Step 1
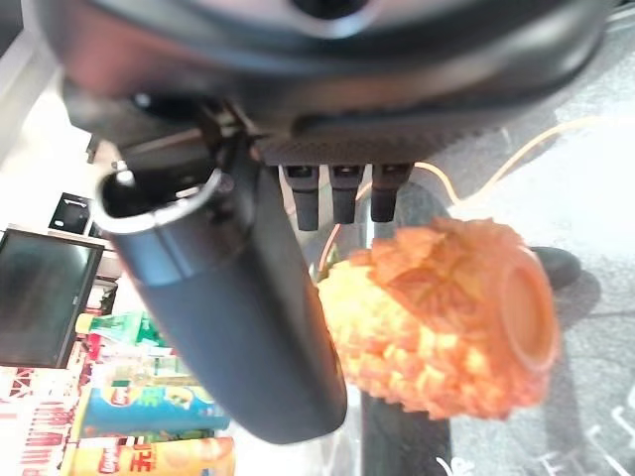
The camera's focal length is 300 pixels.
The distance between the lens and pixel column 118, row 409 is 14 inches.
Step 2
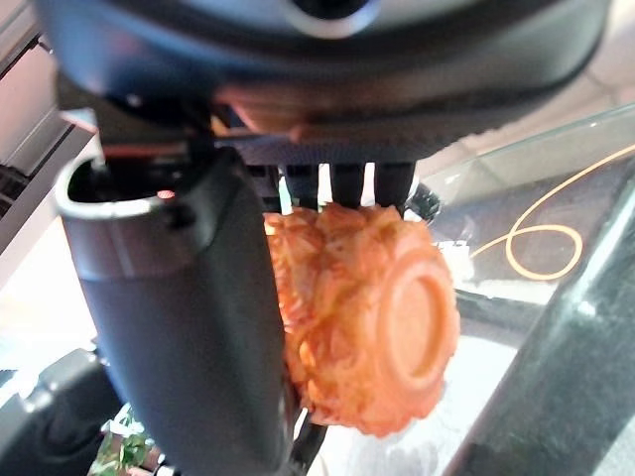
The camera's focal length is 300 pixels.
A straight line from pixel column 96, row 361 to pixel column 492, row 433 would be 10 inches long.
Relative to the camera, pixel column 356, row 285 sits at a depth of 4 inches.
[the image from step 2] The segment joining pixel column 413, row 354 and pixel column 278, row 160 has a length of 3 inches.
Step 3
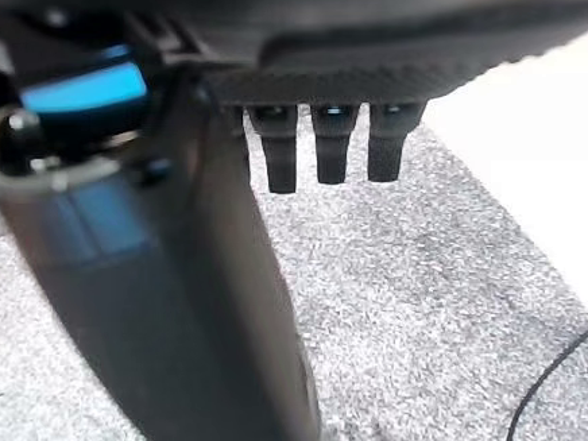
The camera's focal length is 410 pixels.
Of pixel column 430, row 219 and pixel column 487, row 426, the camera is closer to pixel column 487, row 426.
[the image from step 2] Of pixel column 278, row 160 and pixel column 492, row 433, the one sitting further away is pixel column 492, row 433.
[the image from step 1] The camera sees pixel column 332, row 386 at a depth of 4 inches.
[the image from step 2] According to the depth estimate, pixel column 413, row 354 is 4 inches from the camera.
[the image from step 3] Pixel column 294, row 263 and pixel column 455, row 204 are 9 inches apart.
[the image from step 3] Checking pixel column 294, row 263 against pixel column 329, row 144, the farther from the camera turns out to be pixel column 294, row 263.
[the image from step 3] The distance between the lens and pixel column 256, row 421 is 3 inches.
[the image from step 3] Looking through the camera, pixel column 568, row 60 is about 27 inches away.
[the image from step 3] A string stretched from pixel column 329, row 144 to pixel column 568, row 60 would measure 29 inches.
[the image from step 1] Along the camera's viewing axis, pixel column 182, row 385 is 17 inches out.
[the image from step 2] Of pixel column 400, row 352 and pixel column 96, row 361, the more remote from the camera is pixel column 96, row 361.
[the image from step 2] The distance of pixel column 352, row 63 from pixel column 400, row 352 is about 3 inches.
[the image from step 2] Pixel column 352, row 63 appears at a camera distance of 2 inches.
